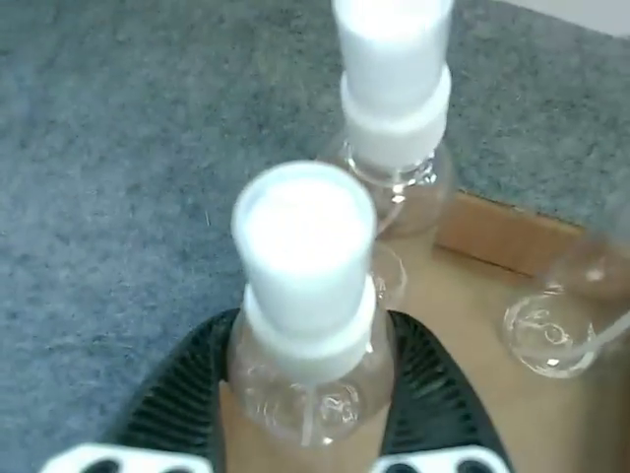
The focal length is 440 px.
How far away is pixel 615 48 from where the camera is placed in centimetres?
26.3

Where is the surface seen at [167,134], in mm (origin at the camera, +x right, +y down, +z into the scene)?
(-84, -54, 236)

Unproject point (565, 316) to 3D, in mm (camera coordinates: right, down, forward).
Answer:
(101, 34, 189)

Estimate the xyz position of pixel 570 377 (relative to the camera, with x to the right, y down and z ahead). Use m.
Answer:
(0.098, 0.057, 0.179)

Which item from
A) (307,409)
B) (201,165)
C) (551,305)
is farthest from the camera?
(201,165)

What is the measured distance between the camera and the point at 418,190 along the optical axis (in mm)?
113

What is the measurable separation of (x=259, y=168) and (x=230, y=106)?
4.5 cm

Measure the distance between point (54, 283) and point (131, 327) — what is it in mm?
43

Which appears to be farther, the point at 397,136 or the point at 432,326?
the point at 432,326

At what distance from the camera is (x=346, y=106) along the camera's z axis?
91 mm

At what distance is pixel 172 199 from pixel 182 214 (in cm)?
1.0

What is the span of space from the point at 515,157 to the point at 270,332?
0.200 meters

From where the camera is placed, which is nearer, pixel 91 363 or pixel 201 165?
pixel 91 363

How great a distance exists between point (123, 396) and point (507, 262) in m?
0.170

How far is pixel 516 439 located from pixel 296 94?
0.196 meters

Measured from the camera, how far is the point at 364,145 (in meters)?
0.096

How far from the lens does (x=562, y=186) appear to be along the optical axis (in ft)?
0.726

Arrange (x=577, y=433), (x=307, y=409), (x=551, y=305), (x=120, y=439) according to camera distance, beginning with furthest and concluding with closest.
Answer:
(x=551, y=305), (x=577, y=433), (x=307, y=409), (x=120, y=439)

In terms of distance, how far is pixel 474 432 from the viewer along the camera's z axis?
0.257ft

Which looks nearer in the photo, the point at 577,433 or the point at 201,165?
the point at 577,433

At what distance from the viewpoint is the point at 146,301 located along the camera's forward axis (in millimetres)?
196

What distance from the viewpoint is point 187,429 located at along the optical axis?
0.077 m

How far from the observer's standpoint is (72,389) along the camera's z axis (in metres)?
0.180
